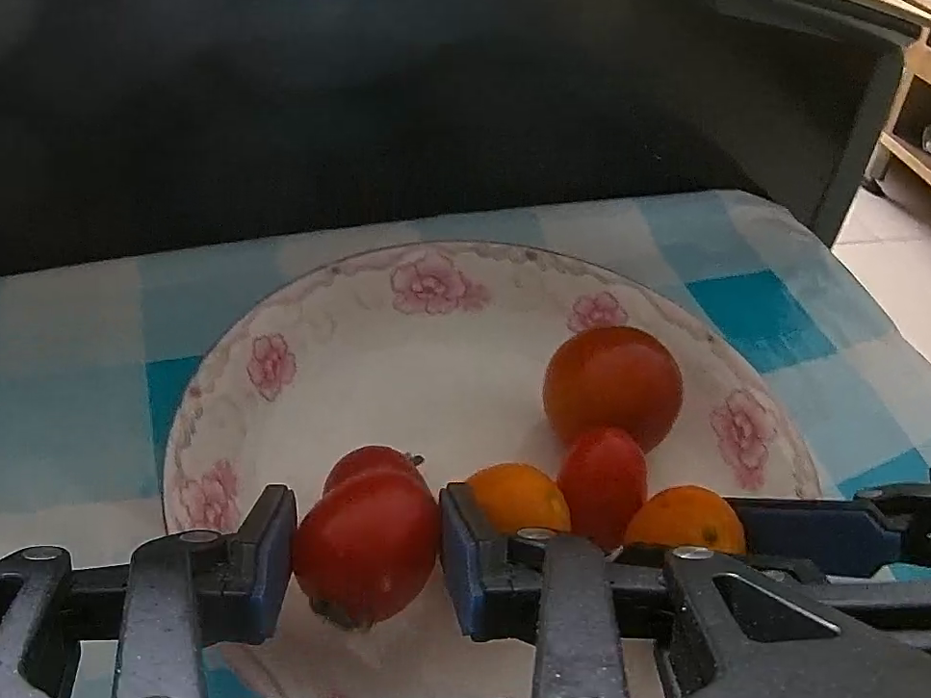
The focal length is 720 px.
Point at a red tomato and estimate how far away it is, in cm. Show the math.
Pixel: (368, 551)
Opposite edges: (340, 485), (400, 611)
Span in the image = √((400 - 340)² + (611 - 485)²) = 140 px
Actual span ≈ 2.8 cm
Distance = focal length × actual span / span in the image = 720 × 2.8 / 140 = 14.4 cm
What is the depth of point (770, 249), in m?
0.320
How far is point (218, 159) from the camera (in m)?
0.256
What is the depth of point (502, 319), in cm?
24.7
